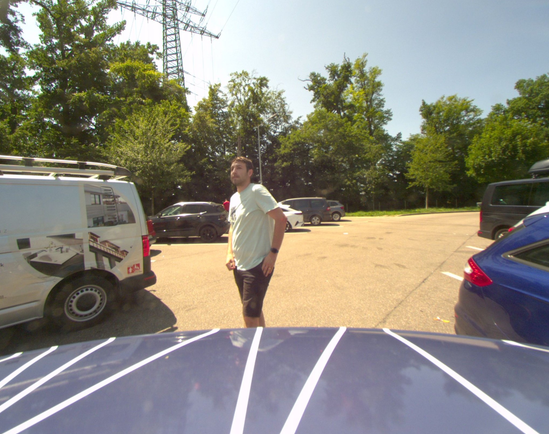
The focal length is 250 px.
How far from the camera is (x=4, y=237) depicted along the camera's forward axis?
2444 millimetres

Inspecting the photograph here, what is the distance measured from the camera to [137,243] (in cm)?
344

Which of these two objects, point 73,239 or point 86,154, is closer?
point 73,239

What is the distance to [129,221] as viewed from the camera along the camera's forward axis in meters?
3.33

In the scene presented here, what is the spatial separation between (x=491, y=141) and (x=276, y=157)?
21.8 metres

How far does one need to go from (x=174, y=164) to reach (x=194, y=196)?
4.53 meters

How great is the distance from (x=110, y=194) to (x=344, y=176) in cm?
2580

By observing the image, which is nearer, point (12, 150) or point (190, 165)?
point (12, 150)

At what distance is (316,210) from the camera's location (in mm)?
14829

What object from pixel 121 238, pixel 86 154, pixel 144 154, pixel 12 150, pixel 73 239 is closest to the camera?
pixel 73 239

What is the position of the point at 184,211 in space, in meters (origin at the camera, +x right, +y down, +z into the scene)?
(-3.52, -0.22, 9.39)

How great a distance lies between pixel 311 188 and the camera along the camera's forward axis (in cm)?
2911

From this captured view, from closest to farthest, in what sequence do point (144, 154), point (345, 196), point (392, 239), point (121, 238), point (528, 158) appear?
point (121, 238) → point (392, 239) → point (144, 154) → point (528, 158) → point (345, 196)

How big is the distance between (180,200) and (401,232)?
17664mm

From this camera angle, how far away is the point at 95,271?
3025 millimetres

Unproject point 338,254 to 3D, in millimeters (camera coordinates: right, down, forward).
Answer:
(1900, 1118, 7599)

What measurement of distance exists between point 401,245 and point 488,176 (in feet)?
86.6

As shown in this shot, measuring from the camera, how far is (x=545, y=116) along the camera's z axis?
48.2 meters

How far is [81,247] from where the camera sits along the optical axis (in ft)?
9.55

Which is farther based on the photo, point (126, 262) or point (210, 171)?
point (210, 171)

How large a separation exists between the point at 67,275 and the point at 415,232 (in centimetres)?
1282

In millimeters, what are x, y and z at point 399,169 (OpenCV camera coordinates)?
(16722, -6505, 34077)

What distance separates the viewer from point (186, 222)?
9333 mm
